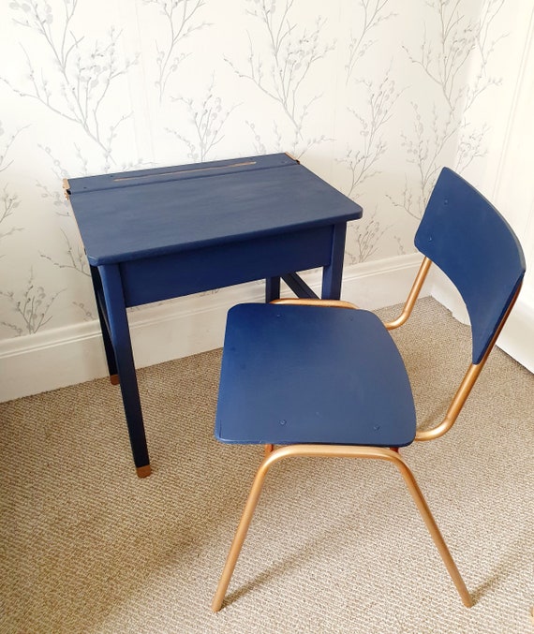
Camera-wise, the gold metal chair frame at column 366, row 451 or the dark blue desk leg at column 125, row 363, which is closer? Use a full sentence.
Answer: Of the two, the gold metal chair frame at column 366, row 451 and the dark blue desk leg at column 125, row 363, the one nearest the camera is the gold metal chair frame.
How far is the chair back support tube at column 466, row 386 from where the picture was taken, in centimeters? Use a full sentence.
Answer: The z-distance from the camera to the chair back support tube at column 466, row 386 is 144.7 cm.
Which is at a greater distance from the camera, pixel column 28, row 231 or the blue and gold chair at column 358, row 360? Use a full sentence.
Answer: Of pixel column 28, row 231 and the blue and gold chair at column 358, row 360, the one sitting further away is pixel column 28, row 231.
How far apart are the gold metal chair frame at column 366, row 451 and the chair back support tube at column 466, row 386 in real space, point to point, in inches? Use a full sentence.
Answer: A string stretched from the gold metal chair frame at column 366, row 451 to the chair back support tube at column 466, row 386 would measure 8.1 in.
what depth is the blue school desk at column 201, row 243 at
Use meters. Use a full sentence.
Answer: Along the camera's viewing axis, the blue school desk at column 201, row 243 is 1.570 m out.
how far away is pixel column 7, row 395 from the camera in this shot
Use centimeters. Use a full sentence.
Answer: From where the picture was taken, pixel column 7, row 395 is about 202.8 cm away.
